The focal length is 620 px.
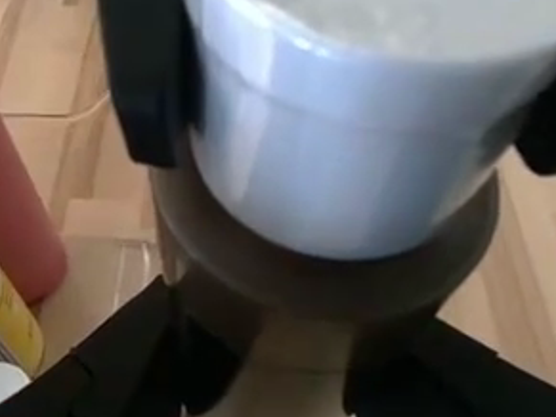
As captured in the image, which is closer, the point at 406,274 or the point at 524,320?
the point at 406,274

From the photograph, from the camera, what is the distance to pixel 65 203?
1.135 feet

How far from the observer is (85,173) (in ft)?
1.178

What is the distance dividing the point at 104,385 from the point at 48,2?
0.456 metres

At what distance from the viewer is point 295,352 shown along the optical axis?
65mm

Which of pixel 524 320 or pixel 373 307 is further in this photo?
pixel 524 320

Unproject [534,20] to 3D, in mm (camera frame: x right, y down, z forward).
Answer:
(14, -10, 35)

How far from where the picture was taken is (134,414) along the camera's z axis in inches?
2.52

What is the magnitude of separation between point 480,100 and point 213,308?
0.124 feet

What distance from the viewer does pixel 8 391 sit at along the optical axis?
0.178 metres

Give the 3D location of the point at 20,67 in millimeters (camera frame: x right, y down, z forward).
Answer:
(-181, -98, 413)

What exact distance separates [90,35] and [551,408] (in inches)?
16.82

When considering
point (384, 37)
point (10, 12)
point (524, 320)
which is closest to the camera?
point (384, 37)

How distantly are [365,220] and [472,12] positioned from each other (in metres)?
0.019

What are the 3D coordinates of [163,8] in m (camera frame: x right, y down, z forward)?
(-0.008, -0.014, 0.041)

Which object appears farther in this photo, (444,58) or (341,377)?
(341,377)

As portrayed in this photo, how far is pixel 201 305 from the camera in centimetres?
6.7

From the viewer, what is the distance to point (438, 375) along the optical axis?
0.240 feet

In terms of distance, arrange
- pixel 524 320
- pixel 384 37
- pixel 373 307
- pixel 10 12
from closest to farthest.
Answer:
pixel 384 37 < pixel 373 307 < pixel 524 320 < pixel 10 12

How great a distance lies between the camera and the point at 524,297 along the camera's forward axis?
31.8 cm

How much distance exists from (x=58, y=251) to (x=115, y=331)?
24.3 cm

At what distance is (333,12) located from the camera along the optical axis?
34 mm
